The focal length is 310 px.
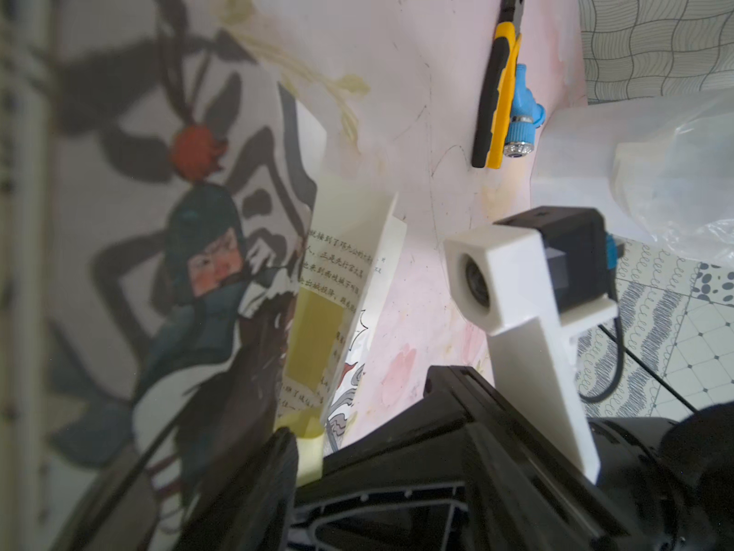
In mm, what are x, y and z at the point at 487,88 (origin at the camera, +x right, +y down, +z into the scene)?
(120, -173, 297)

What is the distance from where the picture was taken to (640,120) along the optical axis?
360 millimetres

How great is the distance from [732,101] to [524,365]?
0.418 metres

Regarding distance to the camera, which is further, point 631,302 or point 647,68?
point 631,302

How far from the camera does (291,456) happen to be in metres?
0.093

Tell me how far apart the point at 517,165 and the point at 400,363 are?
1.009 ft

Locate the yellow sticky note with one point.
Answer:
(315,334)

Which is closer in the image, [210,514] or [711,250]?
[210,514]

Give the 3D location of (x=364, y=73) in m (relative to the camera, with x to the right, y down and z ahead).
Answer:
(-0.002, -0.121, 0.196)

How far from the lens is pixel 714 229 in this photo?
0.317 metres

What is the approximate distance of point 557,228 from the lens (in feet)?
0.295

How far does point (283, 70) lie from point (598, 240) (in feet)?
0.527

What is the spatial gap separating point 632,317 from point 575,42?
1.560 ft

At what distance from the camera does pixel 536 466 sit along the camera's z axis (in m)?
0.100

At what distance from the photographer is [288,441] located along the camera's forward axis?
0.091 meters

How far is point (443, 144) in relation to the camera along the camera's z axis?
0.278 meters

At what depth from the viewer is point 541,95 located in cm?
41.9

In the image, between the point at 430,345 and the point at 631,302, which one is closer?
the point at 430,345
